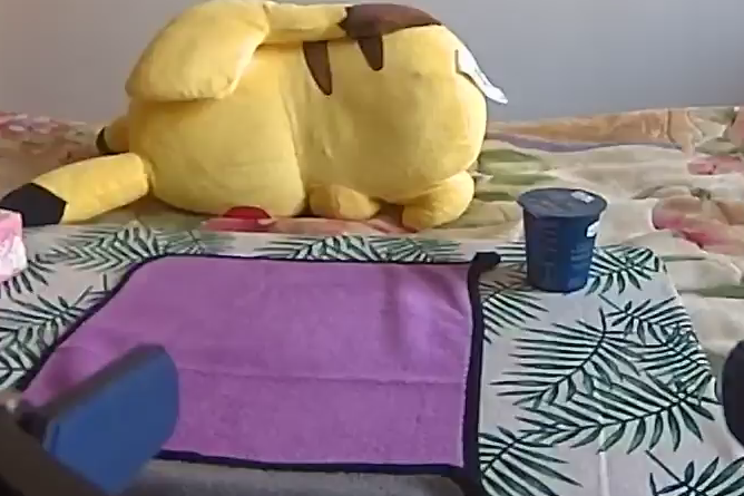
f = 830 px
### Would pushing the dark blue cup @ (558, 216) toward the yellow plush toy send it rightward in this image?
No

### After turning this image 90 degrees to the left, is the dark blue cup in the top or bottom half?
Top

